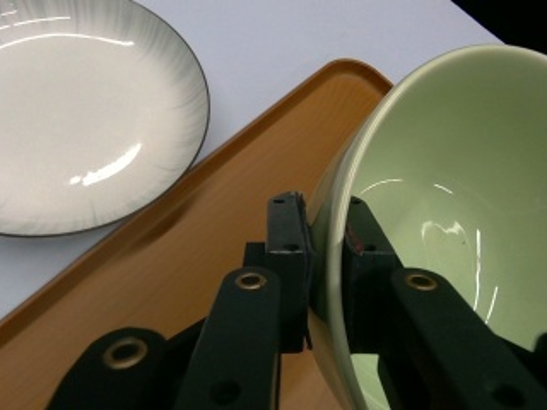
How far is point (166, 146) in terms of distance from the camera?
0.815ft

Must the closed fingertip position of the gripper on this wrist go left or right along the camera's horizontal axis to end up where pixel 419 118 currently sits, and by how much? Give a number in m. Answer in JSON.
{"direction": "right", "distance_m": 0.037}

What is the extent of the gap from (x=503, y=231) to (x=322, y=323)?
0.345 ft

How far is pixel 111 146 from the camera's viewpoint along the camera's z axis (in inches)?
9.50

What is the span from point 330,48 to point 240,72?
0.307 feet

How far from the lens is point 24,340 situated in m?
0.192

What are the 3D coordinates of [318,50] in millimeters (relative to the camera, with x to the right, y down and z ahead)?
(40, -138, 330)

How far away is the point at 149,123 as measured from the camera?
25.4cm

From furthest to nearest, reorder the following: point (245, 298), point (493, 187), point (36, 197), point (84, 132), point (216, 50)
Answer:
point (216, 50), point (84, 132), point (36, 197), point (493, 187), point (245, 298)

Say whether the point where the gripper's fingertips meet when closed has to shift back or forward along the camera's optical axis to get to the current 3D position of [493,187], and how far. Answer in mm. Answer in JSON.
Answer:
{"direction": "forward", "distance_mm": 27}

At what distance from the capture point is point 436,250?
15.7 cm

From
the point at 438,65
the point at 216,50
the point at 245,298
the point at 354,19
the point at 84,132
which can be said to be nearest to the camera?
the point at 245,298

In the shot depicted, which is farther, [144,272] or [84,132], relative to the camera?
[84,132]

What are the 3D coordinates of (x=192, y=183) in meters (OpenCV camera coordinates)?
(-0.053, -0.014, 0.244)

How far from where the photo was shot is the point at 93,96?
251 millimetres

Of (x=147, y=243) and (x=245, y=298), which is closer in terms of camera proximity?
(x=245, y=298)

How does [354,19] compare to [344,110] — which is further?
[354,19]

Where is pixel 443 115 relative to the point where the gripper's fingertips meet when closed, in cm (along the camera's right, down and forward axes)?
(4.5, -3.7, 0.7)

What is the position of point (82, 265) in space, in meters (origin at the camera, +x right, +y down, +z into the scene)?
(-0.105, 0.033, 0.205)

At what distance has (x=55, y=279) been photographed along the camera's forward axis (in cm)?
19.7

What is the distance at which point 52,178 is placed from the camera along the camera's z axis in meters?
0.224

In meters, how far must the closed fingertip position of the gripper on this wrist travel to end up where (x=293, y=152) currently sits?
0.172

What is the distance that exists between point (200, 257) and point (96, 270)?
6.0cm

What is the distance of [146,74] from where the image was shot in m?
0.264

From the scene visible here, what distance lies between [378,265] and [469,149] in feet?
0.276

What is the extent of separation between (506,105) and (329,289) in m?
0.082

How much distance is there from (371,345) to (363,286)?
1.3 cm
